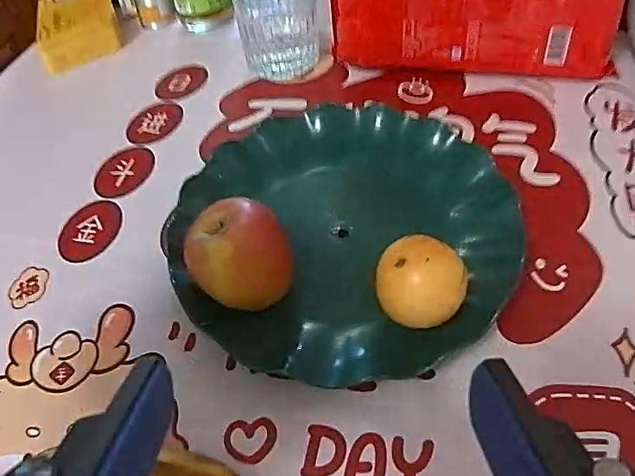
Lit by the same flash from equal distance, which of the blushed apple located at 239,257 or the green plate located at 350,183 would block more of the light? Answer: The green plate
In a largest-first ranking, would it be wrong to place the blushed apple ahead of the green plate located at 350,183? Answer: Yes
